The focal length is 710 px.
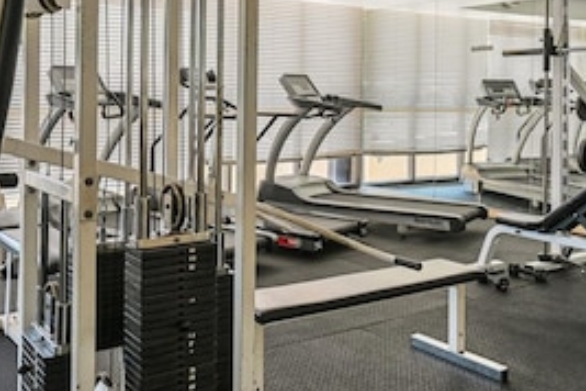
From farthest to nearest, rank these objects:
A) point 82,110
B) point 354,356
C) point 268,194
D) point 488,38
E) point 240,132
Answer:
point 488,38 > point 268,194 > point 354,356 > point 240,132 > point 82,110

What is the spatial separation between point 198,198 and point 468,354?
1.78 metres

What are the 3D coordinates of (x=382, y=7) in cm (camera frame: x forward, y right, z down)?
(827, 104, -222)

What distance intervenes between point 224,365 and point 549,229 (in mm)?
2457

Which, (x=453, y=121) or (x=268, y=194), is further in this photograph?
(x=453, y=121)

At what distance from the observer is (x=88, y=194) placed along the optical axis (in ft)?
5.82

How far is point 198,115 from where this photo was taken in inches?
83.8

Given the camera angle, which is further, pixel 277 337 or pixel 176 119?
pixel 277 337

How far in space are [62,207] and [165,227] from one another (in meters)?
0.34

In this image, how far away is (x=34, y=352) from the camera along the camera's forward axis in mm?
2035

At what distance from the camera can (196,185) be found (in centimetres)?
210

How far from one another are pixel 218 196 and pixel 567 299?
119 inches

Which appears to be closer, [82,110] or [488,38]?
[82,110]

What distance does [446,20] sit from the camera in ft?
27.2

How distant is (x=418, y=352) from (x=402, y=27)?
5.71m

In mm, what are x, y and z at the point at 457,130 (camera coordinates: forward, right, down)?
(8967, 2026, -828)

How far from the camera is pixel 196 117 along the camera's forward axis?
215 centimetres

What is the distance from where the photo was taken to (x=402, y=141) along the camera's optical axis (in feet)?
28.9

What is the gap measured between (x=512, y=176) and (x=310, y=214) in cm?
319

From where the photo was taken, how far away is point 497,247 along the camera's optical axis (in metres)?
5.94

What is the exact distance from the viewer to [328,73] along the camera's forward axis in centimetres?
835

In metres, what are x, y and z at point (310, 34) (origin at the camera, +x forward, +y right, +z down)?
(8.11, 0.19, -1.88)

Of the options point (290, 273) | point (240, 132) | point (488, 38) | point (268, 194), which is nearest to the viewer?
point (240, 132)
